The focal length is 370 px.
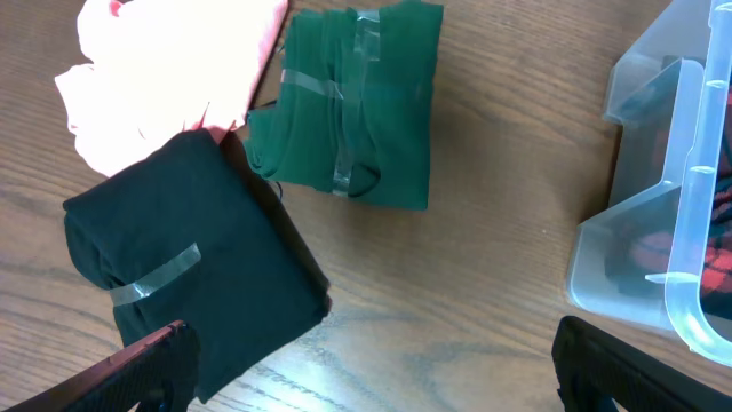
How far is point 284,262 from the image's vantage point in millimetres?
264

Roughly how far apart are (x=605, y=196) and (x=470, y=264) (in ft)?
0.443

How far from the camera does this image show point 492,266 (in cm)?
30.5

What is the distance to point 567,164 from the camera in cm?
32.4

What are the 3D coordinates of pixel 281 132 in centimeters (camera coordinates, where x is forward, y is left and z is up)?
(27.2, 6.3, 5.5)

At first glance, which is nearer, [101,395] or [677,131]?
[101,395]

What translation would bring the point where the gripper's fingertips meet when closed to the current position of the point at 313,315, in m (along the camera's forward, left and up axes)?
(0.168, 0.037, -0.043)

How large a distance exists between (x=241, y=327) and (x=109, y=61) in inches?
9.53

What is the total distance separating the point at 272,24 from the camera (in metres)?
0.328

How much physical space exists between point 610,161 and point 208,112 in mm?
346

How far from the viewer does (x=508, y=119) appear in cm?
33.2

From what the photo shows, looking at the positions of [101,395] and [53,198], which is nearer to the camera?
[101,395]

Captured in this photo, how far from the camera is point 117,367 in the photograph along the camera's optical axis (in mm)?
67

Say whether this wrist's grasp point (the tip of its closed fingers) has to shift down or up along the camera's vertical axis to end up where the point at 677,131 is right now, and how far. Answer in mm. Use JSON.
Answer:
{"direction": "up", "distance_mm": 72}

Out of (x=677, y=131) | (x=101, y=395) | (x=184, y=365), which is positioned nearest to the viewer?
(x=101, y=395)

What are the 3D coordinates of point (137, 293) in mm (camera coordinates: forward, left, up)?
(247, 155, -58)

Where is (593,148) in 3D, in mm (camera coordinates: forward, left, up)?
(328, -200, 52)

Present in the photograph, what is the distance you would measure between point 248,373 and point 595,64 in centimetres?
40.6

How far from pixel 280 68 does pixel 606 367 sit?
1.087 ft

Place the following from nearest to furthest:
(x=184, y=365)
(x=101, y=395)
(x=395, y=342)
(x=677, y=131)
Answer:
(x=101, y=395) < (x=184, y=365) < (x=677, y=131) < (x=395, y=342)

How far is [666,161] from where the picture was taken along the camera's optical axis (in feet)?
0.606

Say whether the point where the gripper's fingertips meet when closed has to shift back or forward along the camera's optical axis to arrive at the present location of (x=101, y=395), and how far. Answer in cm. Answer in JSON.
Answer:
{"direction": "back", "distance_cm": 3.3}

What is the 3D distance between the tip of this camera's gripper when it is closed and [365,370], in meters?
0.212

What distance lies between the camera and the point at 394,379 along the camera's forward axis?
28.5 centimetres

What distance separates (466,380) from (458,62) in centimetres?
27.4

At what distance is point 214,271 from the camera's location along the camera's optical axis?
25.6 cm

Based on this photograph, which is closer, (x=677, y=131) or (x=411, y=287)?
(x=677, y=131)
